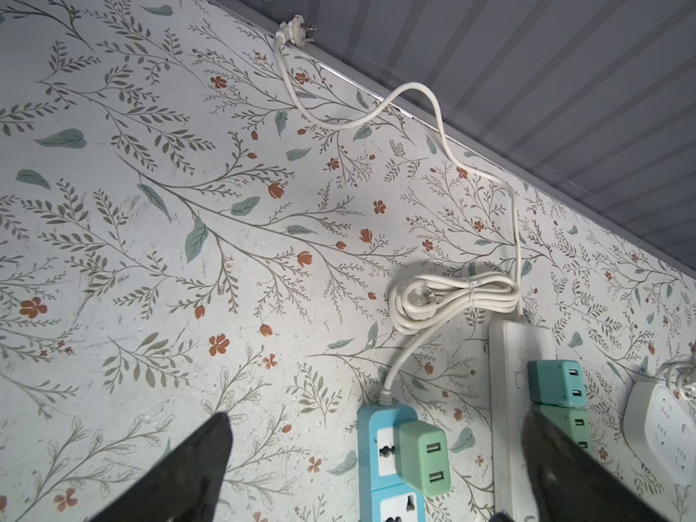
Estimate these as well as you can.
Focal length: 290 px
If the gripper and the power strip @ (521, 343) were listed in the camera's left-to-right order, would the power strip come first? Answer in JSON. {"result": "no"}
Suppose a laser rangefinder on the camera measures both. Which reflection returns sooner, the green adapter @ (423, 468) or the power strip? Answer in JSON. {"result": "the green adapter"}
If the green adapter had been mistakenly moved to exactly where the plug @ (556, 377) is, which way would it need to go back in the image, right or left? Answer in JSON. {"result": "left"}
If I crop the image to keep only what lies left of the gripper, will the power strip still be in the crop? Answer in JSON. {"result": "no"}
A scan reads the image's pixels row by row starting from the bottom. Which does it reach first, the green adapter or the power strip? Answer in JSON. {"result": "the green adapter"}
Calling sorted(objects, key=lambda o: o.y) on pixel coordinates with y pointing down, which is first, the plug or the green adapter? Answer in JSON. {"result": "the plug"}
